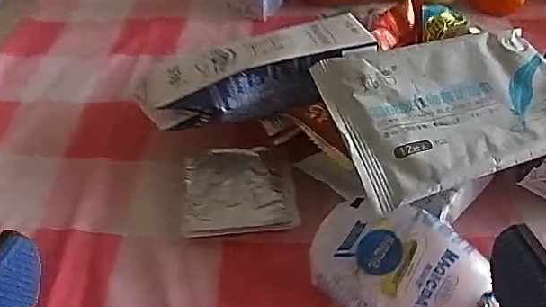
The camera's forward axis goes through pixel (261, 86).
Operator: What is the position of the grey wipes packet in m, measured from the camera along the axes x right, y down, z forward?
Robot: [0.094, 0.017, 0.271]
Operator: Relative to the camera, where is the flattened dark blue pack? Axes are x right, y down, z forward; units are m.
Robot: [-0.011, -0.003, 0.300]
Operator: Along the camera axes (x right, y down, z forward), how far is the foil sachet from the camera in each direction? Give signed values in m.
Robot: [-0.017, 0.061, 0.296]
Operator: Provide the 3D position vector of the crushed white bottle in the camera's frame, axes x right, y down, z forward, in m.
Robot: [0.060, 0.089, 0.235]
